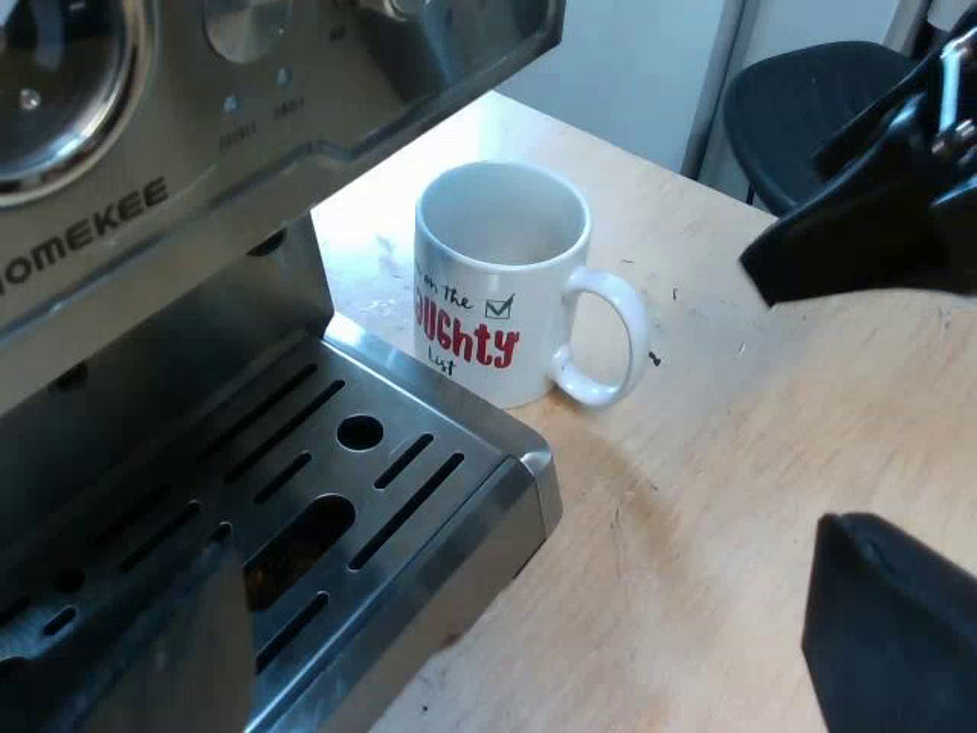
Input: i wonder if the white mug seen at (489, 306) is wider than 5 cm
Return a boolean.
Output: true
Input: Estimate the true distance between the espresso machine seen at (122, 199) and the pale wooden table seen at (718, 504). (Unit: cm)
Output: Close to 33.6 cm.
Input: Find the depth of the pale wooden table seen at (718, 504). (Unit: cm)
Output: That's 43.4 cm.
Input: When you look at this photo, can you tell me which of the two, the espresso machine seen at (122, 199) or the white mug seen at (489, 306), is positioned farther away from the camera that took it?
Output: I'd go with the white mug.
